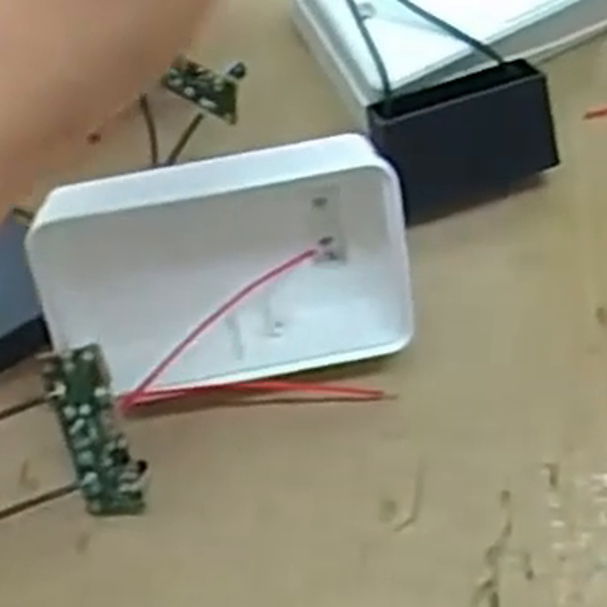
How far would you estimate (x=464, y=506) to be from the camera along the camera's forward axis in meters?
0.29

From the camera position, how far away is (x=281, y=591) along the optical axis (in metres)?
0.29

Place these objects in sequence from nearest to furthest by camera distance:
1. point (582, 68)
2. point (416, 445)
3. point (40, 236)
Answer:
point (40, 236), point (416, 445), point (582, 68)

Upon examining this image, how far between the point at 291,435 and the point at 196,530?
35 mm

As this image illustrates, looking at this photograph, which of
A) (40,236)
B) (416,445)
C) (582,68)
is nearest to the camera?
(40,236)

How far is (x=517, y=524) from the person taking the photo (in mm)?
290

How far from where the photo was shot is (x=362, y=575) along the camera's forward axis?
287 millimetres

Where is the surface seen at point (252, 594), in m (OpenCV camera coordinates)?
(-0.013, 0.073, 0.286)

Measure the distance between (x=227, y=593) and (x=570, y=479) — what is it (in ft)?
0.30

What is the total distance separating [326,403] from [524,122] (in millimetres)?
94

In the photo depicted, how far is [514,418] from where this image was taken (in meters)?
0.30

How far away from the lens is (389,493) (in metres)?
0.29

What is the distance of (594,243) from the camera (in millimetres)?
316

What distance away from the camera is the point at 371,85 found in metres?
0.31

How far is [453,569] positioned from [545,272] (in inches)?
3.36

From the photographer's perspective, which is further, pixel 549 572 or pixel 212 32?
pixel 212 32

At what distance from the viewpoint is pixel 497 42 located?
0.31 metres

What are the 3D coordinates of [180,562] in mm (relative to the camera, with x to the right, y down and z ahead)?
(-31, 66, 290)

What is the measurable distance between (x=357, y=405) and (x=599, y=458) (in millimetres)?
64

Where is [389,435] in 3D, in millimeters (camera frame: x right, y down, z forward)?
(23, 35, 299)

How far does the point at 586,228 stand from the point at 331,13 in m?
0.10

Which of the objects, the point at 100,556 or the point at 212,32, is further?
the point at 212,32
